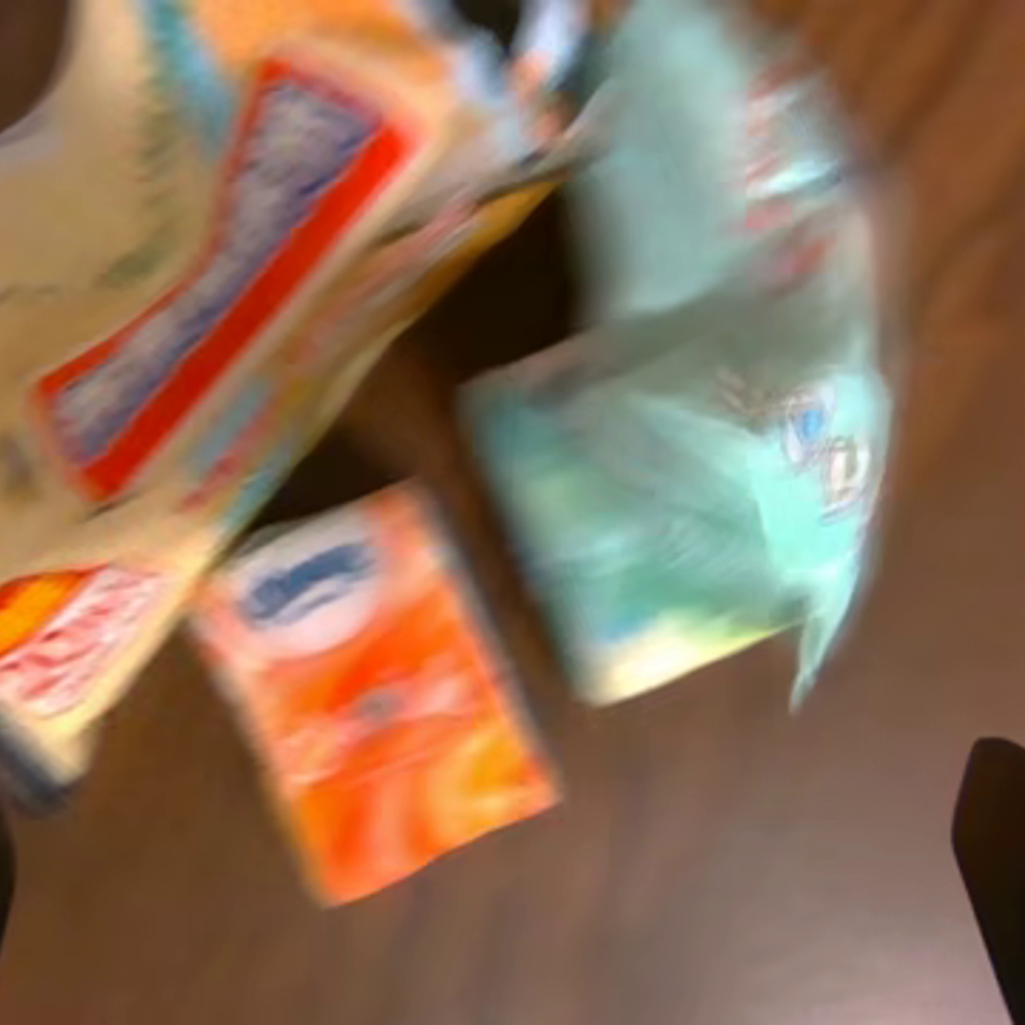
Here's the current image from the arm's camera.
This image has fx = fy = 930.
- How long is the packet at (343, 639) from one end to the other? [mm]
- Around 73 mm long.
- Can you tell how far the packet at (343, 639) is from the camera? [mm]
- Maybe 184 mm.
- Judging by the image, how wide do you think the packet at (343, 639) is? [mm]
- Maybe 52 mm.
